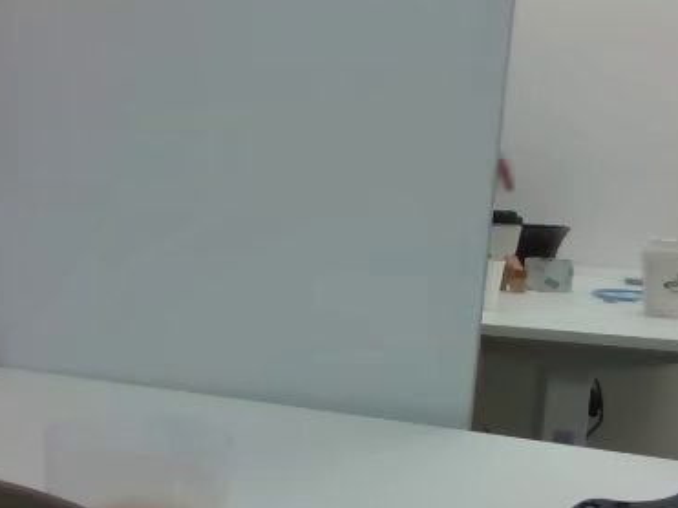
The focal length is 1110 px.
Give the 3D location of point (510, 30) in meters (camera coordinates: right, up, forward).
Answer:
(0.111, 0.146, 0.756)

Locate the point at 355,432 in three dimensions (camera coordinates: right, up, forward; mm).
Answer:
(11, -120, 746)

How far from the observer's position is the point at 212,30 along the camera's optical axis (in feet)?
2.61

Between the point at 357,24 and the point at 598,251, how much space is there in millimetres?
1366

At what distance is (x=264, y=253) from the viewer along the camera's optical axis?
0.81 meters

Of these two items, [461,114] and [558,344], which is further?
[558,344]

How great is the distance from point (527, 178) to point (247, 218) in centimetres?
132.3

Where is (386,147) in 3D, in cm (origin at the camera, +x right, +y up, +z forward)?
(3.2, 7.4, 78.1)

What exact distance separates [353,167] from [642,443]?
1179 millimetres

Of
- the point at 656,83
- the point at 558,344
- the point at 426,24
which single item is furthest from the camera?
the point at 656,83

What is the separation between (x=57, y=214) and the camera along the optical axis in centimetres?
83.5

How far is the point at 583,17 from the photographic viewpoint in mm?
1999

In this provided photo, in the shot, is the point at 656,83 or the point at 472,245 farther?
the point at 656,83

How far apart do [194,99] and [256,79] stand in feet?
0.16

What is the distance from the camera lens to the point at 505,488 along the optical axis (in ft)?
2.12

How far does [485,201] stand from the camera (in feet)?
2.53

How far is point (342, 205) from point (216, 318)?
0.13 metres

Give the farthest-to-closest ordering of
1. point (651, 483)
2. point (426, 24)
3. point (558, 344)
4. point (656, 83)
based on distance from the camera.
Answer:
point (656, 83) → point (558, 344) → point (426, 24) → point (651, 483)

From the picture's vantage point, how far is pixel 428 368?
0.79 metres

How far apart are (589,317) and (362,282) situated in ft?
3.07

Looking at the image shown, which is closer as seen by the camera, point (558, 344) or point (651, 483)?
point (651, 483)

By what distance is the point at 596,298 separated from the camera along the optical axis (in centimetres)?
187.9

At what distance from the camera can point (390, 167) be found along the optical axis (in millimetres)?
782
